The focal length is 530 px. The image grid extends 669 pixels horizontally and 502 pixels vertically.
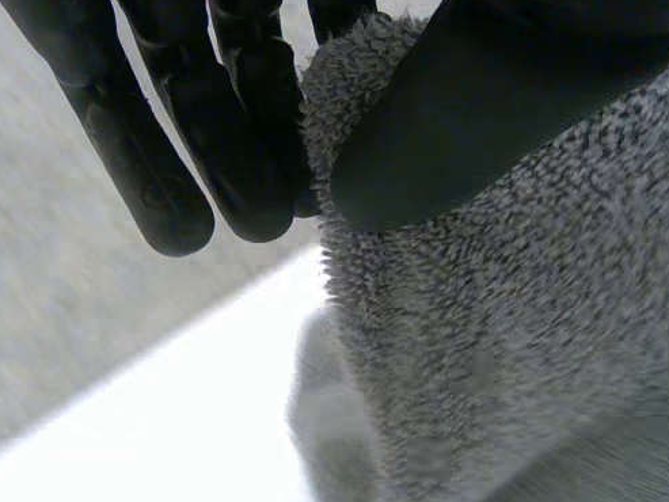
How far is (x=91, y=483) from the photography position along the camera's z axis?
0.396 meters

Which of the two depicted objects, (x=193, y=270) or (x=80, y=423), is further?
(x=193, y=270)

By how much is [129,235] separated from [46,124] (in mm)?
149

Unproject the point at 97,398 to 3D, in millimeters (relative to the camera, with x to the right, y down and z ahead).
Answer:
(-256, 159, 566)

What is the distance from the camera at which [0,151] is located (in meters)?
0.550

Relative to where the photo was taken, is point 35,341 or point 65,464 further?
point 35,341

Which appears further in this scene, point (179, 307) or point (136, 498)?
point (179, 307)

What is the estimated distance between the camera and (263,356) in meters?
0.458

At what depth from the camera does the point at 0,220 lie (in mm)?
554

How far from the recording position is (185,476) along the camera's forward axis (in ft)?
1.134

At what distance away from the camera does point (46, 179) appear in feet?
1.874

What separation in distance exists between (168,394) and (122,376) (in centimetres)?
13.9

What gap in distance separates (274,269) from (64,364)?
0.271m

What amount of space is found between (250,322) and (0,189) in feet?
0.987

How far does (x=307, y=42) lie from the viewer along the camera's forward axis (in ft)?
2.300

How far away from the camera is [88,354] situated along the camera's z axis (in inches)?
23.69

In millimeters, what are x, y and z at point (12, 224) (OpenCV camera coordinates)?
(-345, -28, 559)

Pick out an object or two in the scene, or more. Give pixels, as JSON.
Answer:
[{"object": "grey towel", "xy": [565, 365]}]
